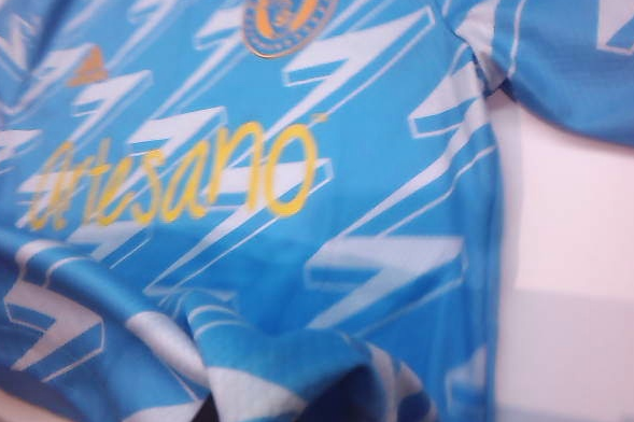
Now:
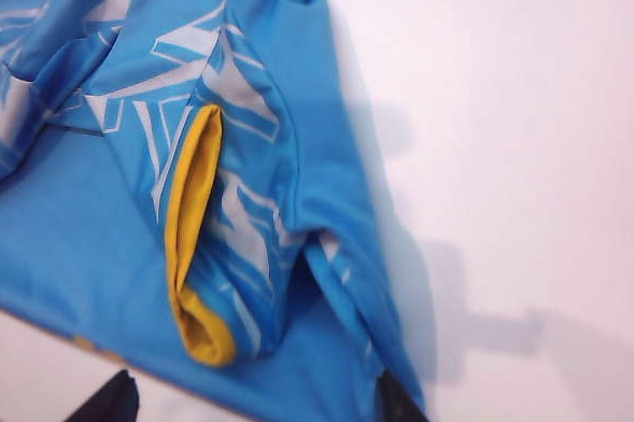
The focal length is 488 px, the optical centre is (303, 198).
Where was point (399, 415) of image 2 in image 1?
on the gripper
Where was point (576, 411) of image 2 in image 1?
out of view
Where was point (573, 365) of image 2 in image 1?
out of view
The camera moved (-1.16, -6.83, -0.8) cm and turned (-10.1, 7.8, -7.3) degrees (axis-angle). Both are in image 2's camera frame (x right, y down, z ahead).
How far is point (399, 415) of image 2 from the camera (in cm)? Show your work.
Same point in image 1: it moves with the camera, so can't triangulate
Depth ≈ 8.3 cm
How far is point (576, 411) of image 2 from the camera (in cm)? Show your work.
Same point in image 1: out of view, so can't triangulate
Depth ≈ 20.9 cm
